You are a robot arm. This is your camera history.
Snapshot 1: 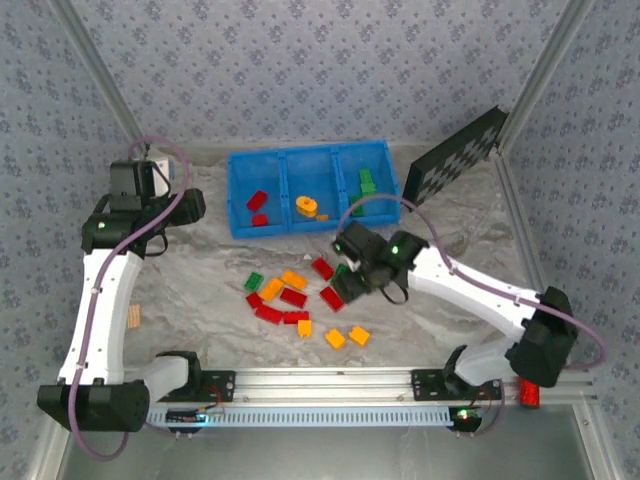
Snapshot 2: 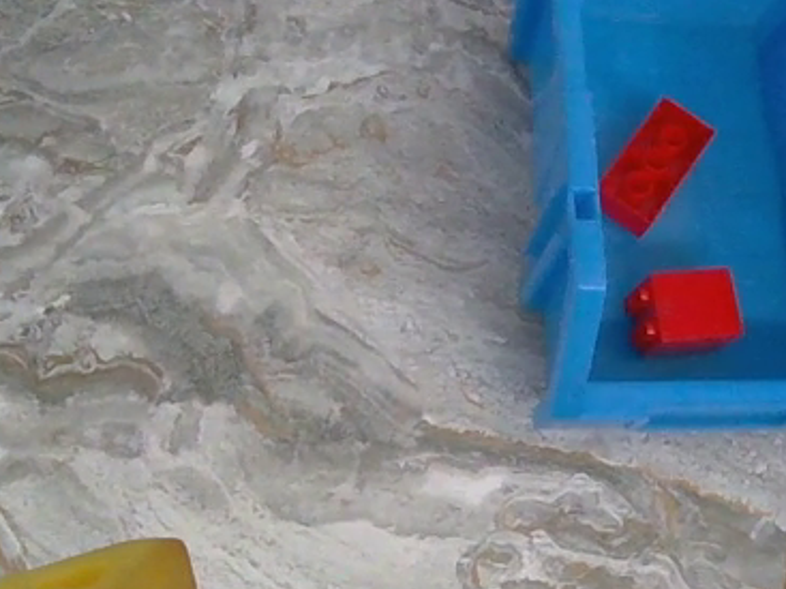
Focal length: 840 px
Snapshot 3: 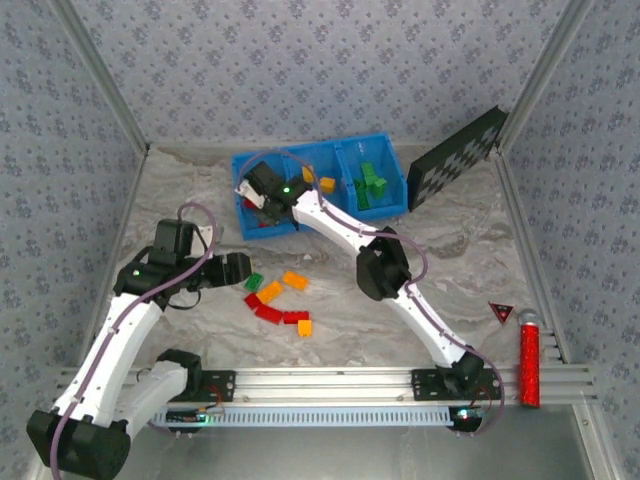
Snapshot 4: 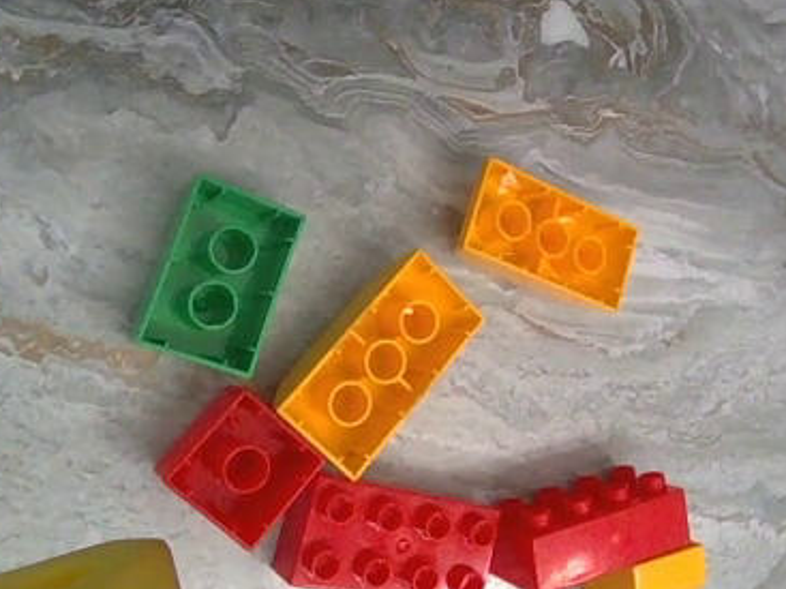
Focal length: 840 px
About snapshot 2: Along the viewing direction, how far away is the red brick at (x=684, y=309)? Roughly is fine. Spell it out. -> three hundred seventy-three millimetres
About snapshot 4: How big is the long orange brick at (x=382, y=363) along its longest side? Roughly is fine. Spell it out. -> sixty-three millimetres
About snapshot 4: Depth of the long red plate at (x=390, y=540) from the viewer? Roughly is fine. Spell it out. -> two hundred forty-nine millimetres
